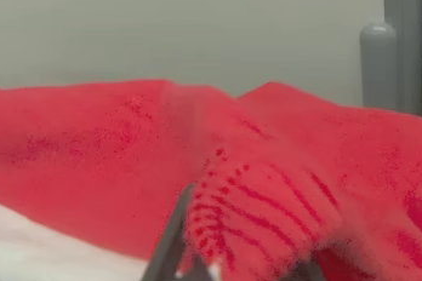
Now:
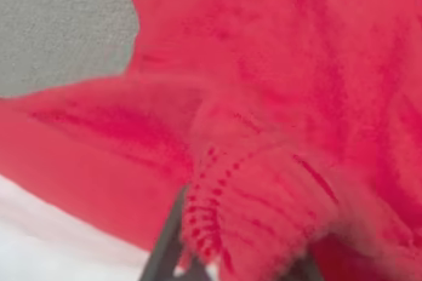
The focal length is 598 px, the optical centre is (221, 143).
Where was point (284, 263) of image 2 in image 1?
on the gripper
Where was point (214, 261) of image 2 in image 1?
on the gripper
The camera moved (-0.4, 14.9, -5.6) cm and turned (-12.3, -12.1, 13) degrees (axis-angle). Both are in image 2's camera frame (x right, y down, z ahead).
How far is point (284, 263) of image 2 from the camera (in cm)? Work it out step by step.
Same point in image 1: it moves with the camera, so can't triangulate
Estimated depth ~ 7.8 cm
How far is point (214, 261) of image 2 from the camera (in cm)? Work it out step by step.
Same point in image 1: it moves with the camera, so can't triangulate
Estimated depth ~ 7.9 cm
